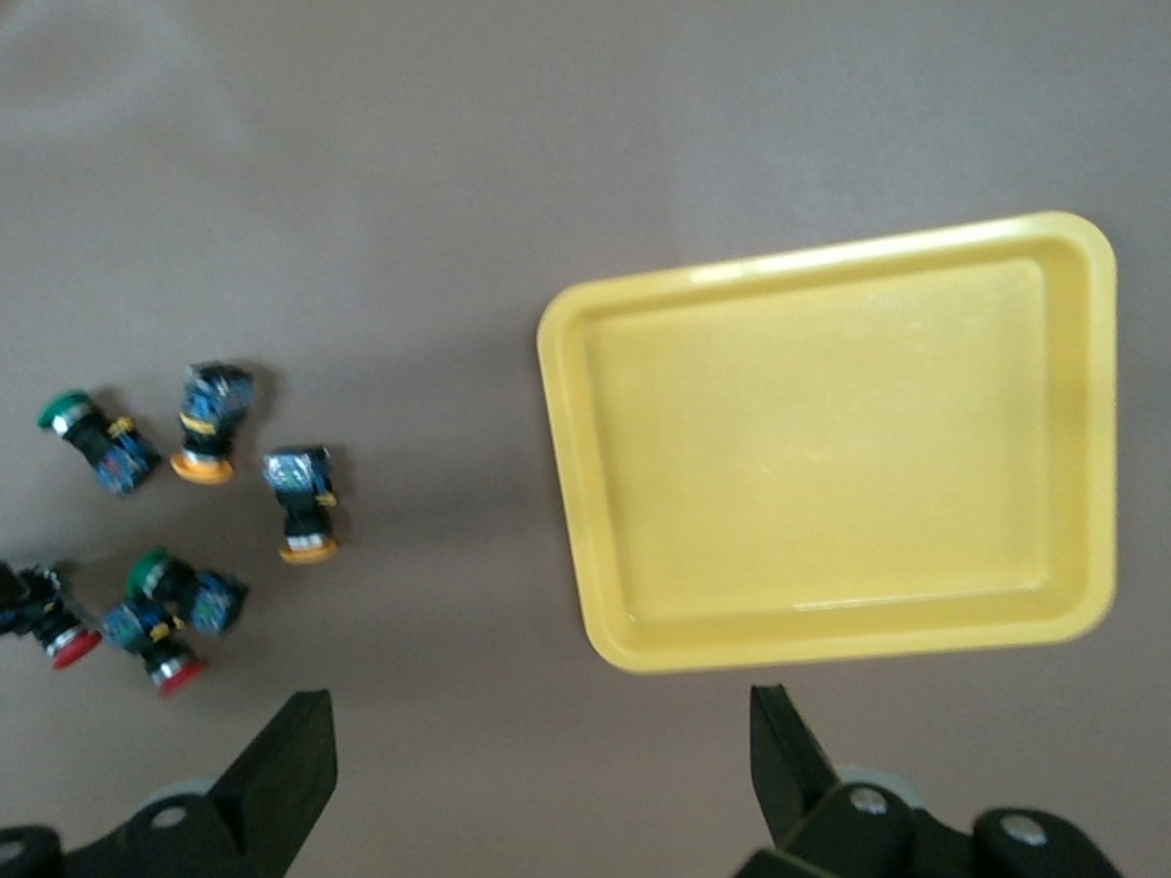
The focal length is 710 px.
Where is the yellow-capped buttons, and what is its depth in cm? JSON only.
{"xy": [302, 503], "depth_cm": 49.5}
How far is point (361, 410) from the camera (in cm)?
50.1
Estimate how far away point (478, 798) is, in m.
0.563
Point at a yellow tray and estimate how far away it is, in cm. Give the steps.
Pixel: (824, 631)
Opposite edges: (563, 499), (1115, 418)
Span in the image = sqrt((1115 - 563)^2 + (499 - 418)^2) = 558 px
Physical span: about 33.3 cm
Distance = focal length * physical span / span in the image = 710 * 33.3 / 558 = 42.4 cm
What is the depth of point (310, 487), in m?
0.491
